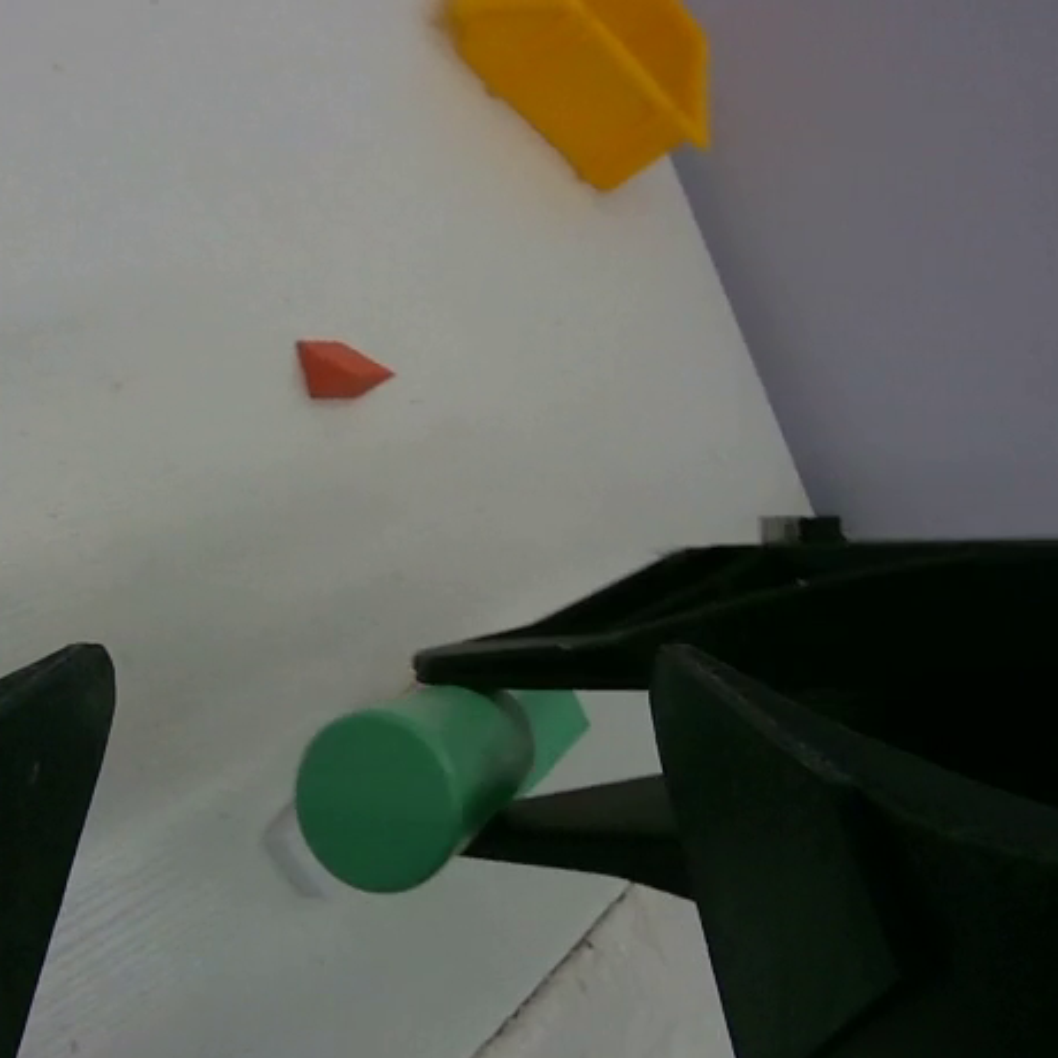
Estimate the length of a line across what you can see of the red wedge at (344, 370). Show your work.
Real span ≈ 4.1 cm
Edges: (300, 370), (389, 370)
Apparent span = 389 − 300 = 89 px
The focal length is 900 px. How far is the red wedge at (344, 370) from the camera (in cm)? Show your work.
Distance = focal length × real span / apparent span = 900 × 4.1 / 89 = 41.5 cm
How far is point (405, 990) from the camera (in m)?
0.36
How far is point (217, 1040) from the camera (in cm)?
30.5
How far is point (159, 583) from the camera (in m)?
0.34
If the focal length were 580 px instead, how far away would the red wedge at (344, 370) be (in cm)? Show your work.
Distance = focal length × real span / apparent span = 580 × 4.1 / 89 = 26.7 cm
